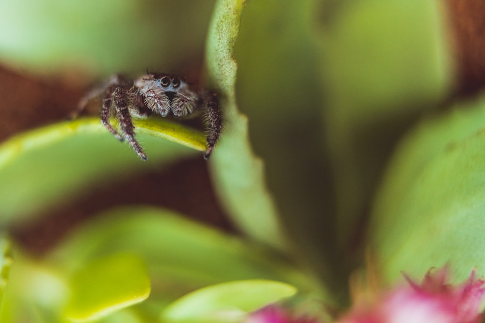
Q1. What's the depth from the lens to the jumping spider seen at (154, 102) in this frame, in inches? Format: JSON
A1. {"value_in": 2.6}

